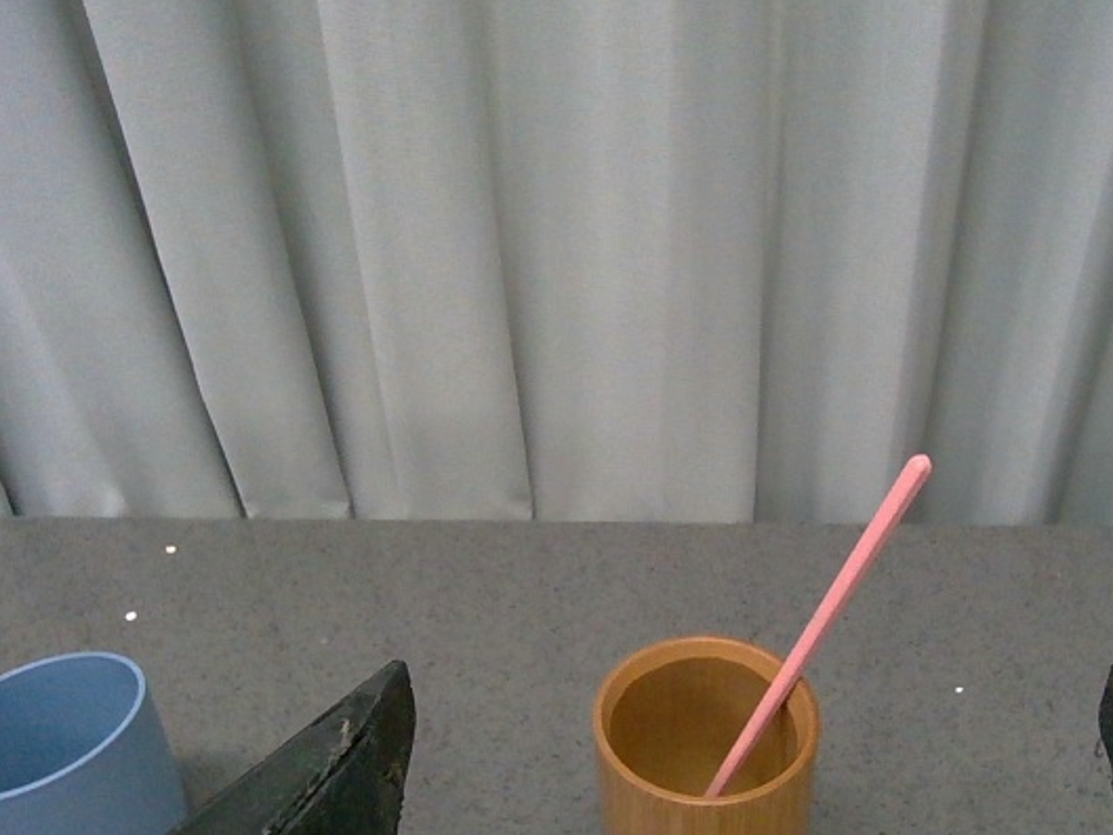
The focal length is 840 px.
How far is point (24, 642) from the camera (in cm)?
52.1
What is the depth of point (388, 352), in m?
0.554
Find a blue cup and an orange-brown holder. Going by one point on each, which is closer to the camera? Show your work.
Blue cup: at (72, 770), depth ≈ 31.1 cm
Orange-brown holder: at (707, 833), depth ≈ 27.3 cm
Compare the depths: 27.3 < 31.1
Answer: orange-brown holder
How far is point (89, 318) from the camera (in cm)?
55.2
